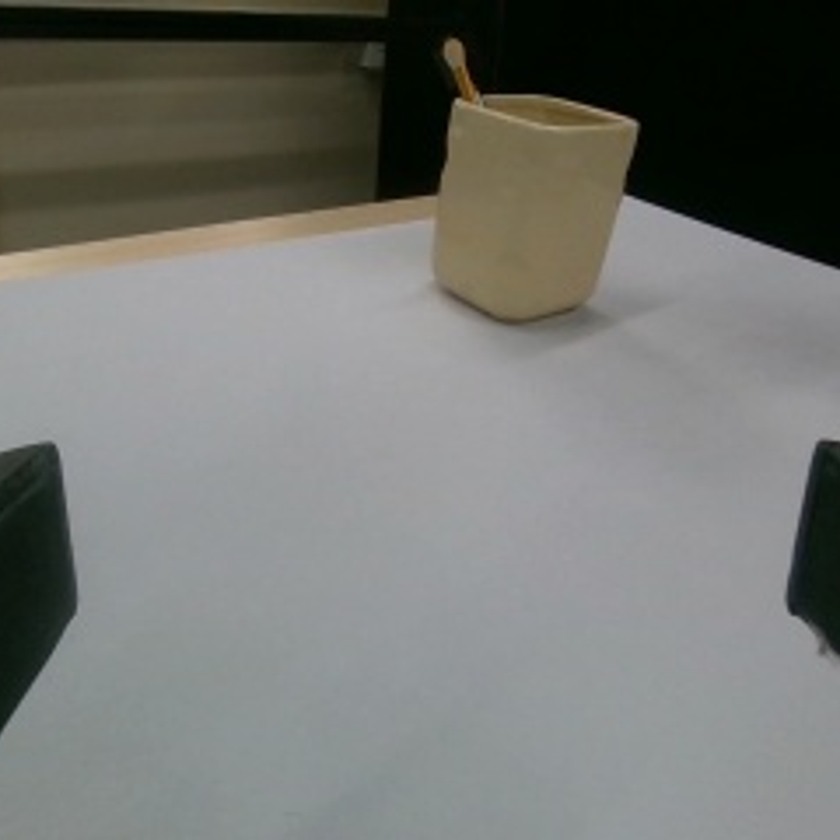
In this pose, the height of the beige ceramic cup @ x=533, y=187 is 110 mm.
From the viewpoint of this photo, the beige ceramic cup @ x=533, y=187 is 392 mm away.
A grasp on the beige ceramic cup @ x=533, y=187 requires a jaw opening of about 98 mm.
